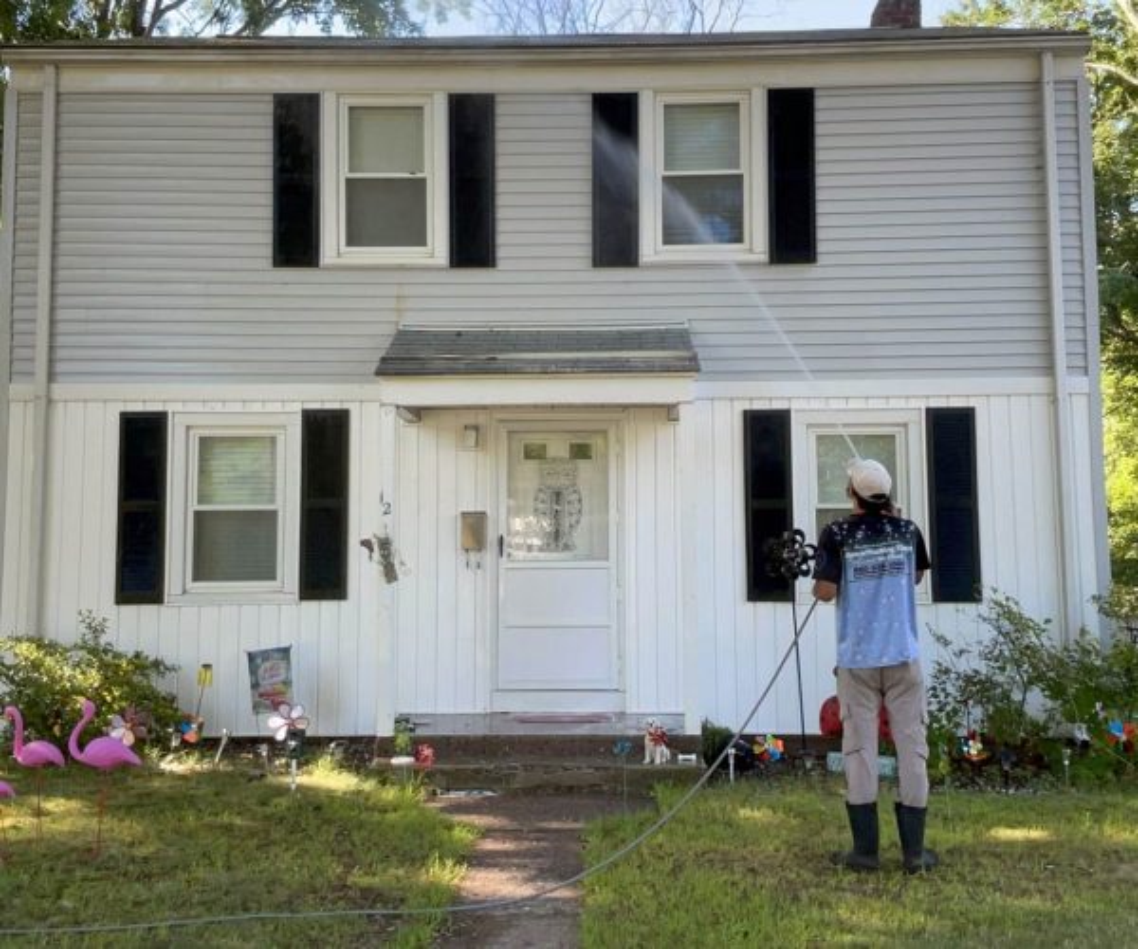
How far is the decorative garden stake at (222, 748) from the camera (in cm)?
660.2
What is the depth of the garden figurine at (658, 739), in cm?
617.6
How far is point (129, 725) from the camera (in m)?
6.43
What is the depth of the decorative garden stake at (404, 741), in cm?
623.0
